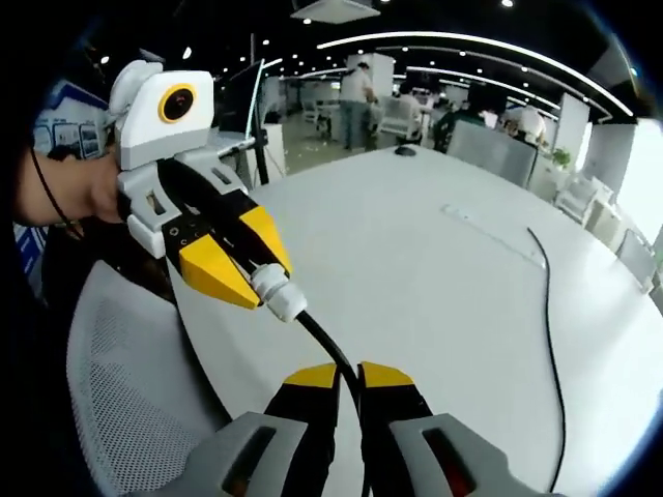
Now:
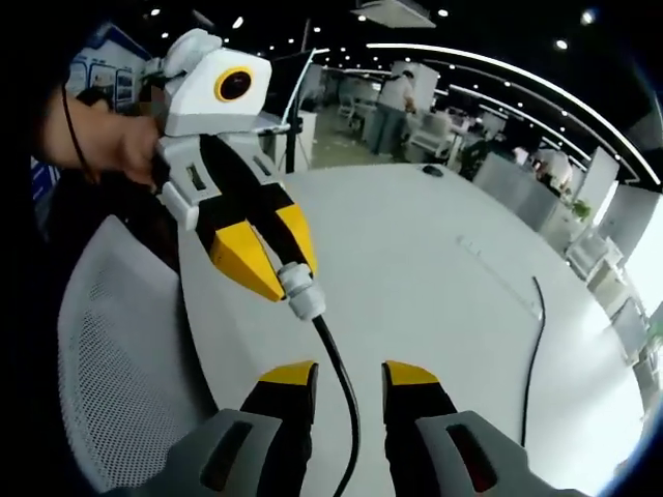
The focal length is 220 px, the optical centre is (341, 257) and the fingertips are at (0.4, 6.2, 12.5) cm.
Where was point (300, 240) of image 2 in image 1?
[269, 241]
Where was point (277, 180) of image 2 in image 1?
[238, 187]
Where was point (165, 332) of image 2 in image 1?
[173, 363]
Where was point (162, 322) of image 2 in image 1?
[168, 354]
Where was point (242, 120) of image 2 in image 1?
[195, 136]
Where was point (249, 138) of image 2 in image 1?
[205, 152]
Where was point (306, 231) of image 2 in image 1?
[275, 231]
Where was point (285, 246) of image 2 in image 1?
[253, 250]
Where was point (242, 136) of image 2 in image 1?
[198, 152]
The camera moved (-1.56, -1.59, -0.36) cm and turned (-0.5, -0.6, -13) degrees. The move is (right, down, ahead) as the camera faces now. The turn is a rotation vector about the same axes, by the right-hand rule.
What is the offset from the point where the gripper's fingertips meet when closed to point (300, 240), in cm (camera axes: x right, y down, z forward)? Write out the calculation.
In image 1: (269, 241)
Lens distortion: too large to triangulate
Depth ≈ 13.4 cm
Right of the camera = (x − centre x) × depth / focal length = (300 − 341) × 13.4 / 220 = -2.5 cm
Down from the camera = (y − centre y) × depth / focal length = (240 − 257) × 13.4 / 220 = -1.0 cm
Offset = (right, down, depth) − fingertips = (-2.5, -1.0, 13.4) − (0.4, 6.2, 12.5) = (-2.9, -7.2, 0.9) cm
Would closing now pinch that exact spot? no
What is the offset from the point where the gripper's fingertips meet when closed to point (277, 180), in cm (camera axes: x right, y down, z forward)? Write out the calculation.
In image 1: (238, 187)
Lens distortion: too large to triangulate
Depth ≈ 14.8 cm
Right of the camera ≈ -4.6 cm
Down from the camera ≈ -5.6 cm
Offset = (right, down, depth) − fingertips = (-4.6, -5.6, 14.8) − (0.4, 6.2, 12.5) = (-5.0, -11.8, 2.3) cm
Would closing now pinch that exact spot? no
